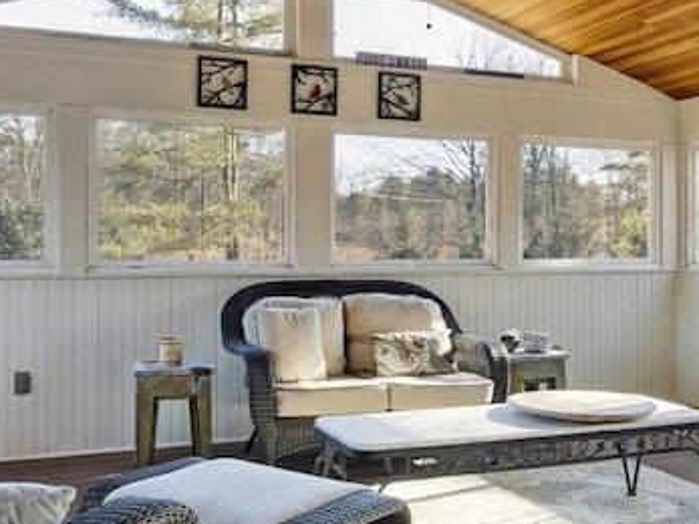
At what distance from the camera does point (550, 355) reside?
5.16m

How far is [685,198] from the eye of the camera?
6.44 meters

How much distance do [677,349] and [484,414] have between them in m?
3.54

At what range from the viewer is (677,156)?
6490 mm

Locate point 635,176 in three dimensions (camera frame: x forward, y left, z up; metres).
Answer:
(6.49, -2.20, 0.66)

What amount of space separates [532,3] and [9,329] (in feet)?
12.3

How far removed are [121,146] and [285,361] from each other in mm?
1691

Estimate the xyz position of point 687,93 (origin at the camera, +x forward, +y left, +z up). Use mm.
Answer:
(6316, -2531, 1257)

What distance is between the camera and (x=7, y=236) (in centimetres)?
489

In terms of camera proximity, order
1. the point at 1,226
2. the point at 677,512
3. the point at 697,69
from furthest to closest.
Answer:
the point at 697,69 → the point at 1,226 → the point at 677,512

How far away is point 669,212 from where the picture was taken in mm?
6465

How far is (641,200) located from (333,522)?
16.3ft

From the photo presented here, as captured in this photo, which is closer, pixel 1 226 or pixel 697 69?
pixel 1 226

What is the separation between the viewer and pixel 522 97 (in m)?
5.97

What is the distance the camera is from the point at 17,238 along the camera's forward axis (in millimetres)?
4905

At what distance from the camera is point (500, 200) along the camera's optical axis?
596 centimetres

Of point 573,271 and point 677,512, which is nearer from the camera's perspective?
point 677,512

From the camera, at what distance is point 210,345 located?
522 cm

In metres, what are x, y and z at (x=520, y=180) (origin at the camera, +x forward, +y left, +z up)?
(6.03, -1.22, 0.58)

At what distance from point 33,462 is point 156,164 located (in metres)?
1.85

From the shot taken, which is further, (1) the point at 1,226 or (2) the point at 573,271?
(2) the point at 573,271

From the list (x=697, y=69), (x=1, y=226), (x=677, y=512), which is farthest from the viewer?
(x=697, y=69)

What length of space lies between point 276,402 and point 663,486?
6.42ft
